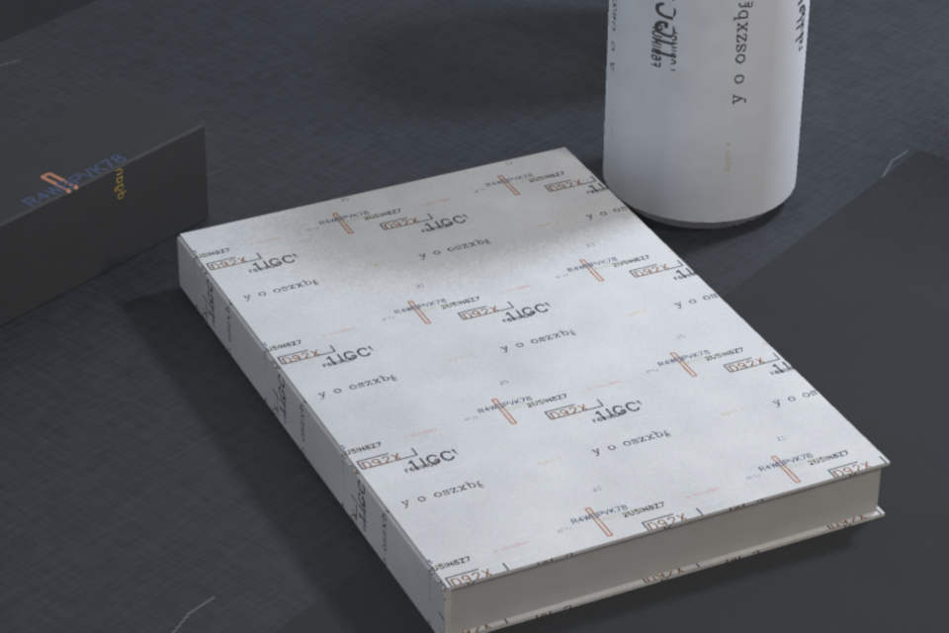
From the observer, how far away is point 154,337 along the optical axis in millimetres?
906

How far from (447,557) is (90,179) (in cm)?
21.4

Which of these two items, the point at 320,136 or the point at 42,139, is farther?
the point at 320,136

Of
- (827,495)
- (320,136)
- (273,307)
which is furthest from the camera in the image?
(320,136)

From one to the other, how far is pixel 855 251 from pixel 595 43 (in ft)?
0.58

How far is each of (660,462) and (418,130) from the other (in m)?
0.25

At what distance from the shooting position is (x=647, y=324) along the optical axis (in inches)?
34.55

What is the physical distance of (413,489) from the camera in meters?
0.80

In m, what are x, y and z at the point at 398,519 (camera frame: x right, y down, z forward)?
(-0.021, 0.056, 0.791)

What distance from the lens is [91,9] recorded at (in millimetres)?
1106

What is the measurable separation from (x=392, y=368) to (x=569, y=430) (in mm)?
62

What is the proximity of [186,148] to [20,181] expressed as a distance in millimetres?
61

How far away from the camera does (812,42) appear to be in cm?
108.7

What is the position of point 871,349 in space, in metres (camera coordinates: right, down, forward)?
(0.126, 0.011, 0.902)

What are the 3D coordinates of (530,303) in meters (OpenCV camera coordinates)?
(0.017, -0.004, 0.888)

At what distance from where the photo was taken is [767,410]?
0.84 m

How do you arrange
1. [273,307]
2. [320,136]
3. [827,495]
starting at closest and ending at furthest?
[827,495] < [273,307] < [320,136]

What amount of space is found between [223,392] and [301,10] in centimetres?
26.8

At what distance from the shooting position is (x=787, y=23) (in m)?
0.93

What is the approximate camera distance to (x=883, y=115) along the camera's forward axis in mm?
1037

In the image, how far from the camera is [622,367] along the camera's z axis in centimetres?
85.7
